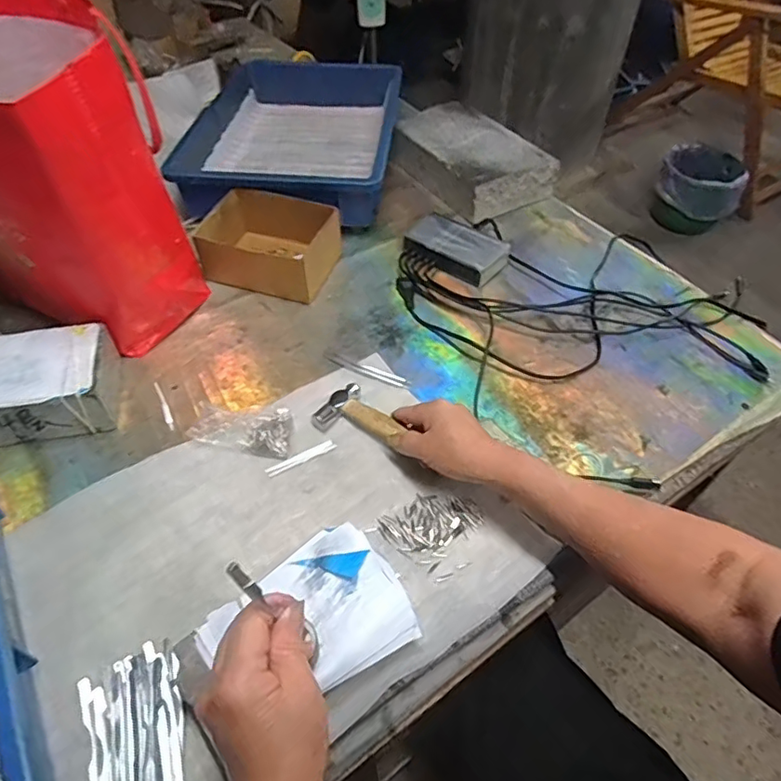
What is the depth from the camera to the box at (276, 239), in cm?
71.2
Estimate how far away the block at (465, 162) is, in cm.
86.5
